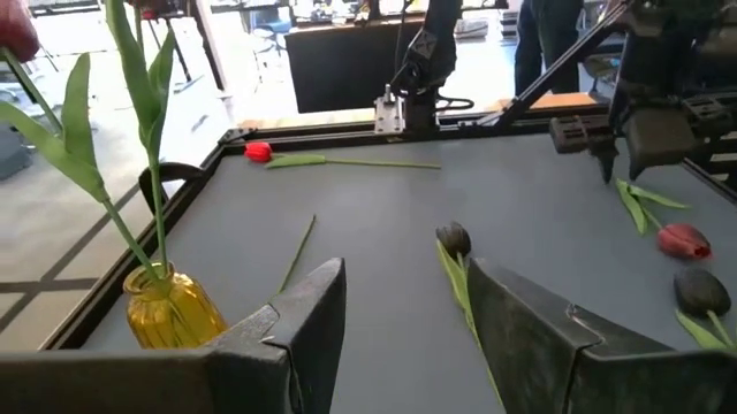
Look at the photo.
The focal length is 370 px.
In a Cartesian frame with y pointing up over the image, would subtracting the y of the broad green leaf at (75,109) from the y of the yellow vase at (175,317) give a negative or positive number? negative
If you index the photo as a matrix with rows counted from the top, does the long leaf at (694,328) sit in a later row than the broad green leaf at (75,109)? yes
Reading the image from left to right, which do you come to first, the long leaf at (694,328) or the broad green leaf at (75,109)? the broad green leaf
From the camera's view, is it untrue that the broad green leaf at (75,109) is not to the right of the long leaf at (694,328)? no
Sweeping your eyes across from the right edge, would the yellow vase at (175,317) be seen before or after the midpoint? after
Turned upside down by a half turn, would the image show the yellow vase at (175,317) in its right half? yes
